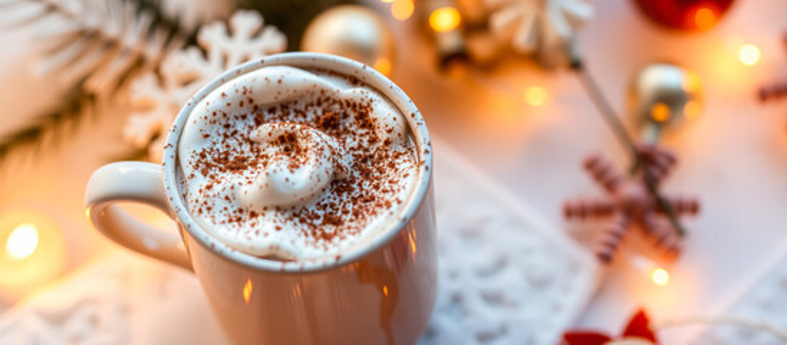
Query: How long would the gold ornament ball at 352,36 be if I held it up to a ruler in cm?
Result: about 3.9 centimetres
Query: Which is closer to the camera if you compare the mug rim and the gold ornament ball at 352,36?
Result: the mug rim
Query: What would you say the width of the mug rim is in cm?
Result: about 8.2 centimetres
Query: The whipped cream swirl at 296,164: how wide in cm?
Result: about 7.3 centimetres
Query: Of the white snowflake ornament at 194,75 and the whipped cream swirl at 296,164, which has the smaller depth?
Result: the whipped cream swirl
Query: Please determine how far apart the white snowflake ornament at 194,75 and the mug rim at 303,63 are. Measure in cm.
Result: about 11.9 centimetres
